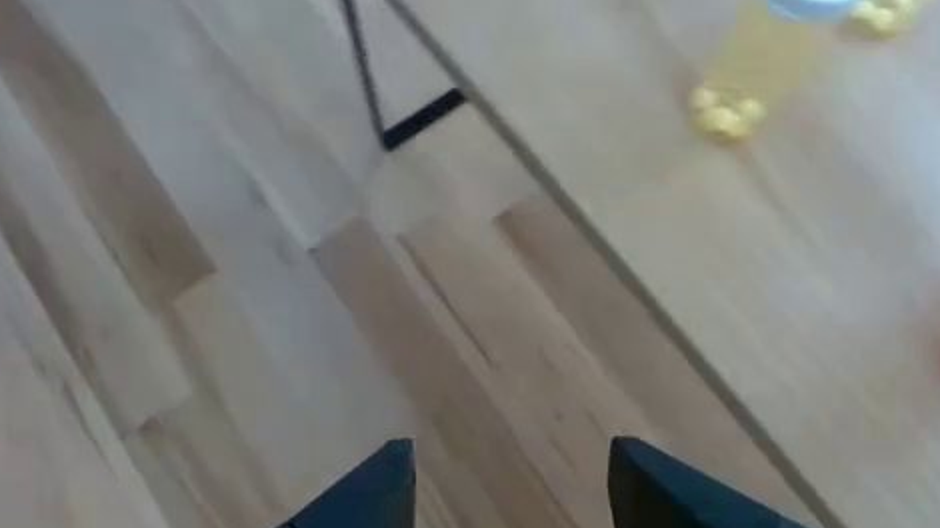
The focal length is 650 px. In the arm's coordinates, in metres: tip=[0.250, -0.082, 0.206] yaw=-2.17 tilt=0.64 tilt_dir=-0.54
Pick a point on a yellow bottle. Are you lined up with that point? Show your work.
Yellow bottle: at (765, 65)
Spot straight below the gripper: (501, 512)
Offset right in the image ≈ 0.074 m
Offset up in the image ≈ 0.118 m
Image right, in the arm's axes = (cos(yaw), sin(yaw)) = (cos(-2.17), sin(-2.17)) = (-0.564, -0.826)
Image up, in the arm's axes = (-sin(yaw), cos(yaw)) = (0.826, -0.564)
Move = offset right × image right + offset up × image up = 0.074 × (-0.564, -0.826) + 0.118 × (0.826, -0.564) = (0.056, -0.128) m
New position = tip + move = (0.250, -0.082) + (0.056, -0.128) = (0.306, -0.210) m
Length of the move = √(0.056² + (-0.128)²) = 0.140 m
Lined up (within 0.02 m)? 0.140 ≥ 0.02, so no
